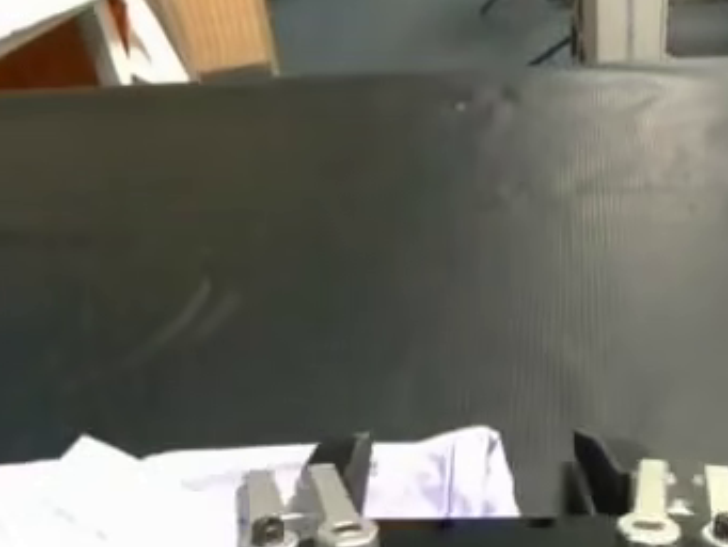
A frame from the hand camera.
**Tell me the distance from the camera to the surface at x=720, y=357.
1) 25.3 centimeters
2) 106.0 centimeters
3) 51.8 centimeters
4) 12.3 centimeters**
1

**Depth estimate for the surface at x=135, y=45, please.
1) 122.1 centimeters
2) 65.4 centimeters**
1

**Which is the more distant of the surface at x=71, y=16 and the surface at x=321, y=107?
1) the surface at x=321, y=107
2) the surface at x=71, y=16**
2

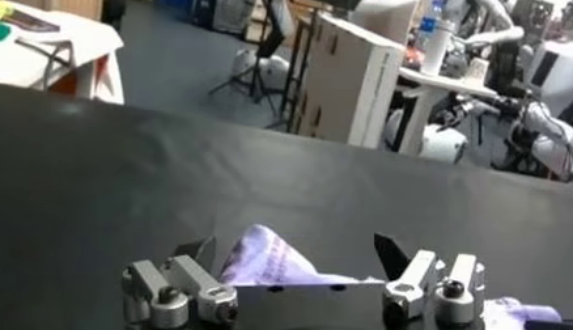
**Tell me the distance from the camera to the surface at x=349, y=136.
1) 240.1 centimeters
2) 144.1 centimeters**
2

**Depth estimate for the surface at x=98, y=257, please.
1) 6.3 centimeters
2) 10.9 centimeters
3) 18.9 centimeters
4) 32.7 centimeters**
4

**Which is the more distant of the surface at x=551, y=126 and the surface at x=322, y=299?
1) the surface at x=322, y=299
2) the surface at x=551, y=126**
2

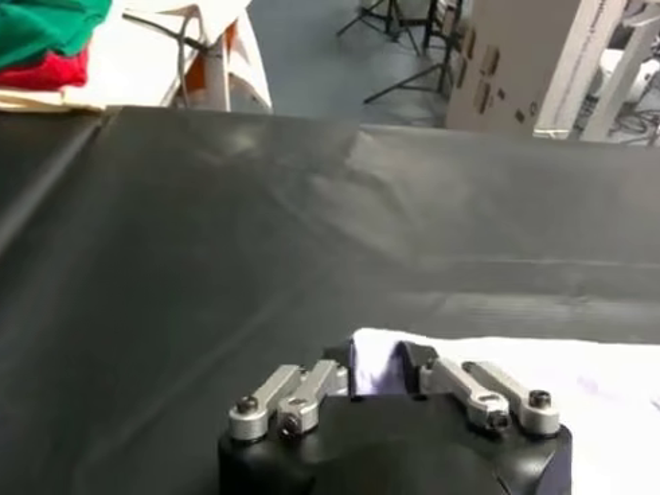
**Tell me the distance from the camera to the surface at x=424, y=30.
1) 1282.3 centimeters
2) 312.9 centimeters
3) 633.4 centimeters**
2

**Depth estimate for the surface at x=79, y=88, please.
1) 39.8 centimeters
2) 27.7 centimeters**
1

**Which is the more distant of the surface at x=106, y=331 and the surface at x=459, y=26?
1) the surface at x=459, y=26
2) the surface at x=106, y=331**
1

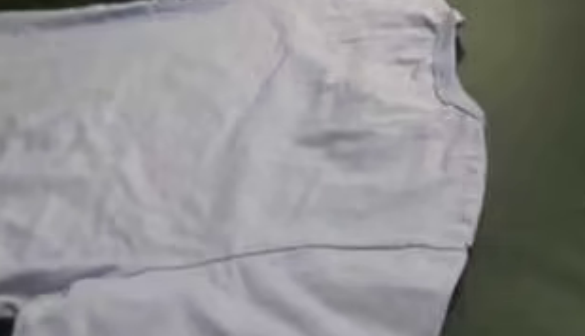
**Tell me the distance from the camera to the surface at x=484, y=323.
1) 26.0 centimeters
2) 49.4 centimeters**
1

**Depth estimate for the surface at x=44, y=17, please.
1) 165.7 centimeters
2) 100.2 centimeters
3) 60.6 centimeters**
3

**Which is the more distant of the surface at x=23, y=218 and the surface at x=46, y=102?
1) the surface at x=46, y=102
2) the surface at x=23, y=218**
1

